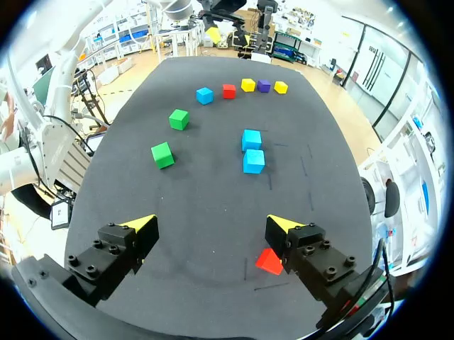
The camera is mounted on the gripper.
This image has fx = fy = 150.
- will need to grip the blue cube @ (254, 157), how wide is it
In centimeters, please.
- It's about 3 cm across.
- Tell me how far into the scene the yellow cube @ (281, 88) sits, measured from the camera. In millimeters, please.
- I'd say 399 mm.
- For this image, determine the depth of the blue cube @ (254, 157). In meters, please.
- Estimated at 0.24 m.
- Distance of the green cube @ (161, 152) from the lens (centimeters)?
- Estimated at 24 cm.
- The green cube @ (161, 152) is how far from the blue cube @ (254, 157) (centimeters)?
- I get 15 cm.
